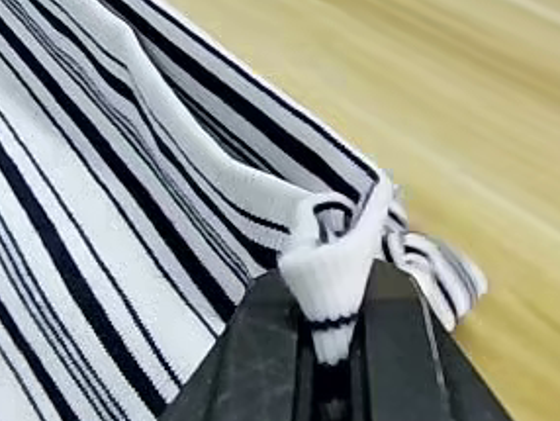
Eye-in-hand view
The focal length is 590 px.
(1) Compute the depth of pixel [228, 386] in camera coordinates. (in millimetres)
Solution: 65 mm
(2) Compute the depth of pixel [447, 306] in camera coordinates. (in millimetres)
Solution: 186 mm
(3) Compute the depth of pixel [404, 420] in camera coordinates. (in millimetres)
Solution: 59 mm
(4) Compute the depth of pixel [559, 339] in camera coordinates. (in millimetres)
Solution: 187 mm
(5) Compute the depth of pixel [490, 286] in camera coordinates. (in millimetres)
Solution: 202 mm
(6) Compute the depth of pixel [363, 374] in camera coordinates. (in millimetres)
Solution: 65 mm
